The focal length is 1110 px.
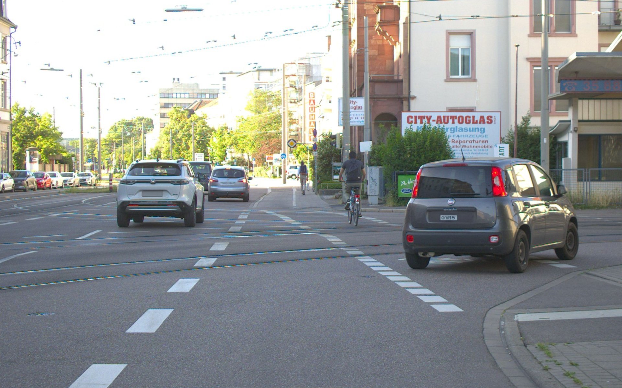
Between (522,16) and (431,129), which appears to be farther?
(522,16)

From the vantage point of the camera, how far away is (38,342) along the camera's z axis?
30.1ft

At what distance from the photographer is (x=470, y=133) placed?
158 feet

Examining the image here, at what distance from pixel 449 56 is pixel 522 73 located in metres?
3.65

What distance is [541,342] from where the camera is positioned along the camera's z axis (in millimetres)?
9004

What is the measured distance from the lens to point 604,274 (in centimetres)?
1445

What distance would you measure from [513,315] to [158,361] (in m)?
3.96

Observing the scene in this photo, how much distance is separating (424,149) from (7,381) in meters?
31.9

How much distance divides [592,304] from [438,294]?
178 centimetres

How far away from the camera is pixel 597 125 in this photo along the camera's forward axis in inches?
1869

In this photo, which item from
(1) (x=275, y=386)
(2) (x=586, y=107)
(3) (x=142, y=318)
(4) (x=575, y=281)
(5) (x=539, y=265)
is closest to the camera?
(1) (x=275, y=386)

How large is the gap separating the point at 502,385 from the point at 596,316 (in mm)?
3397

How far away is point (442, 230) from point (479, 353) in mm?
5605

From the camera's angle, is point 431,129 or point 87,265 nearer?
point 87,265

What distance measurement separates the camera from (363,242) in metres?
20.5

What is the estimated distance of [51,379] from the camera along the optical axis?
24.9ft

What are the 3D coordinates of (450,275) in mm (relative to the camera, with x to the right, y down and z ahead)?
(1867, 1125, 14618)

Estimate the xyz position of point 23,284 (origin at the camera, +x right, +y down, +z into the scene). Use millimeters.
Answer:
(-3514, 1155, 13688)

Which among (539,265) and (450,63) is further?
(450,63)

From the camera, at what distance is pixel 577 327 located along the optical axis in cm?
984

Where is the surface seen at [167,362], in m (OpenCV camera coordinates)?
(-1.05, 1.27, 8.25)

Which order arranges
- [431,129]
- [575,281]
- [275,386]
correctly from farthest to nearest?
1. [431,129]
2. [575,281]
3. [275,386]

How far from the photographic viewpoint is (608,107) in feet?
155
